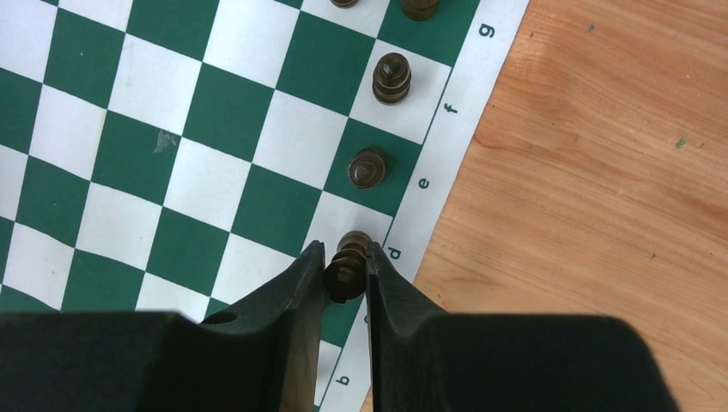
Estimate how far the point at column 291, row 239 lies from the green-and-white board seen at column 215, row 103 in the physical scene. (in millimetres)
Approximately 75 millimetres.
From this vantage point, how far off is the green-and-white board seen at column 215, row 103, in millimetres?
Its depth is about 176 millimetres.
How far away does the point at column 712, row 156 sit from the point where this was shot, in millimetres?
Approximately 166 millimetres.
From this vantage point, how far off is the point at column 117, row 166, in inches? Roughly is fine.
Its depth is about 7 inches.
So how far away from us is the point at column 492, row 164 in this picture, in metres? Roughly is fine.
Somewhere near 0.17 metres.
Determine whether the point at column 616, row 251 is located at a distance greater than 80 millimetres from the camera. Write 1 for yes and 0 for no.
1
